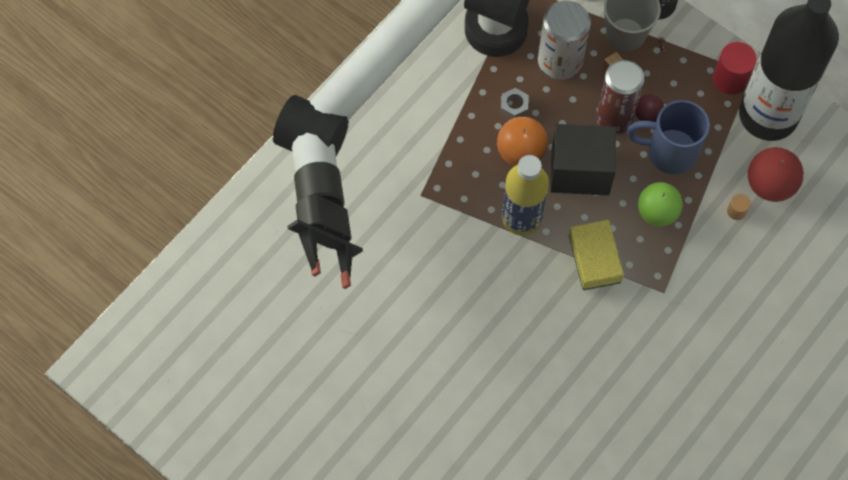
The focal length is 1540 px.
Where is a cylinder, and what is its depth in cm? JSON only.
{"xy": [738, 207], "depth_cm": 215.4}
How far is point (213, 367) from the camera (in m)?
2.099
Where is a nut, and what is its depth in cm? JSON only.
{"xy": [517, 97], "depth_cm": 223.9}
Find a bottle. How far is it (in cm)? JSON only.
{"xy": [789, 70], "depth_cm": 203.5}
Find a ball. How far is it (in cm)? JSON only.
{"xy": [649, 107], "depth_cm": 219.9}
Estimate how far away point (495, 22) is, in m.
2.219
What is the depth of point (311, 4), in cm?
321.1
